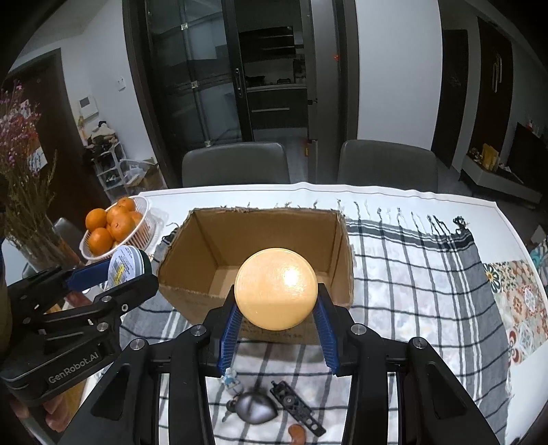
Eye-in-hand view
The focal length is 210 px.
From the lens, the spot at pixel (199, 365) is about 2.5 inches away.
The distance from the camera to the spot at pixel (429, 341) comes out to 10.2 inches.
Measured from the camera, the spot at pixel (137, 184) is 55.6 inches away.
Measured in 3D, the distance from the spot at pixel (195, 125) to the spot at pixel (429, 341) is 70.0 inches.
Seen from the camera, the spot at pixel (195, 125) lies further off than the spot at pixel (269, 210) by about 42.9 inches.
